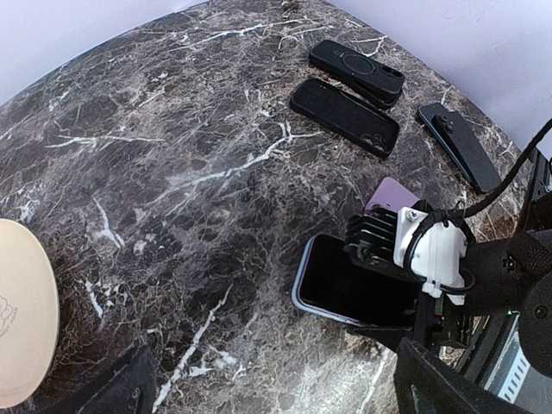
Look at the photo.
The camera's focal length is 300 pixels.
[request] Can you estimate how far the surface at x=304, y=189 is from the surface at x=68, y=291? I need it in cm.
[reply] Roughly 27.2 cm in a straight line.
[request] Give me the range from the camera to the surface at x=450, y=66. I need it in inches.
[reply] 20.0 in.
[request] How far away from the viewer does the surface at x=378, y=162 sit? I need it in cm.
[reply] The depth is 35.7 cm.
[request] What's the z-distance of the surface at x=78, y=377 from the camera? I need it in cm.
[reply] Its depth is about 20.5 cm.
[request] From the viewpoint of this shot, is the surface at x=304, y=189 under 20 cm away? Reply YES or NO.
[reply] NO
